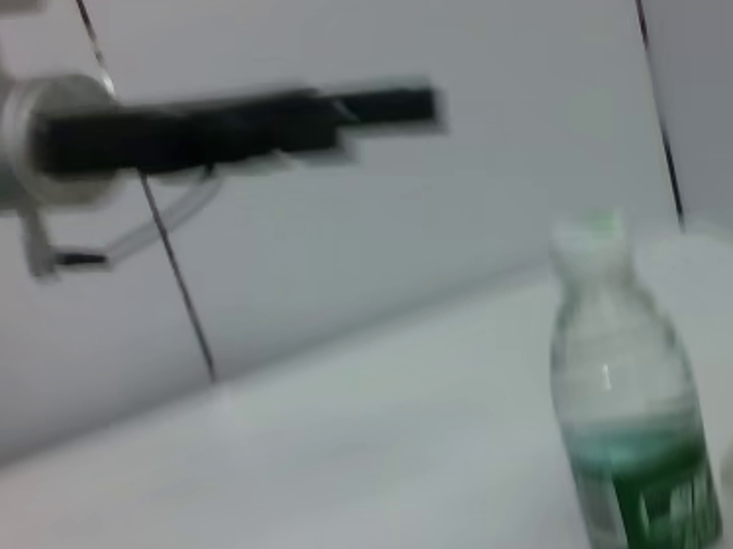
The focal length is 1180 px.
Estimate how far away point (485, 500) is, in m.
0.645
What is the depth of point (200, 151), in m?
0.449
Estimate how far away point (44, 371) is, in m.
0.862
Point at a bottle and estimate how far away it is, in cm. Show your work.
Location: (624, 387)
Opposite edges: (563, 435), (696, 401)
Apparent size = √((696 − 563)² + (435 − 401)²) = 137 px
True size ≈ 5.7 cm
Depth = focal length × true size ÷ apparent size = 1180 × 5.7 ÷ 137 = 49.1 cm
